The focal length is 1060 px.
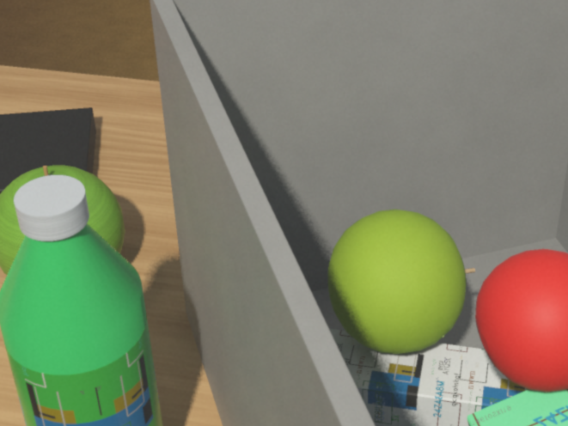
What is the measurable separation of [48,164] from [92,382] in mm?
315

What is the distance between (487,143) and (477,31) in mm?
80

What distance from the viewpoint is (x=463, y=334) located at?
635mm

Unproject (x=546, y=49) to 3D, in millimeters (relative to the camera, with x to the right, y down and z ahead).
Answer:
(153, -95, 612)

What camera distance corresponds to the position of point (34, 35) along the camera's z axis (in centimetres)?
238.0

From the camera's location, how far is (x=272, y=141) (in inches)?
23.40

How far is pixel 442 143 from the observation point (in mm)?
631

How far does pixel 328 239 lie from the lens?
0.649 meters

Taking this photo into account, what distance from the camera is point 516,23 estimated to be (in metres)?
0.595

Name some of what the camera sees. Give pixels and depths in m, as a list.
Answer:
- bottle (77, 333): 0.459 m
- box (27, 150): 0.773 m

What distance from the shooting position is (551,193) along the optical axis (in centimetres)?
68.0

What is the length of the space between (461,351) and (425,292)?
0.063 metres

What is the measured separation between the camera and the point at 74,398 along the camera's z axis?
47.9 cm

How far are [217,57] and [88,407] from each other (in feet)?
0.629

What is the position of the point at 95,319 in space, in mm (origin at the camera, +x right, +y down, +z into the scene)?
(-82, 46, 461)
